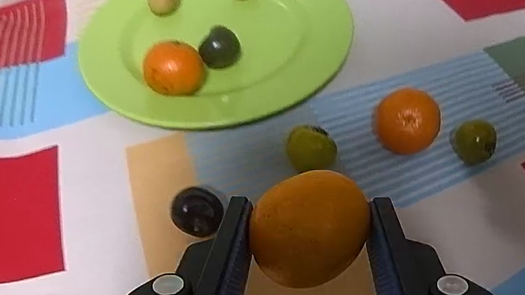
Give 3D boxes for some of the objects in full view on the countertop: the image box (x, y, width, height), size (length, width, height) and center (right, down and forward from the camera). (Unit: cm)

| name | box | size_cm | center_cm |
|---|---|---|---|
| green lime | [452, 119, 45, 47] | [2.6, 2.1, 2.5] | [13.0, 0.2, 23.1] |

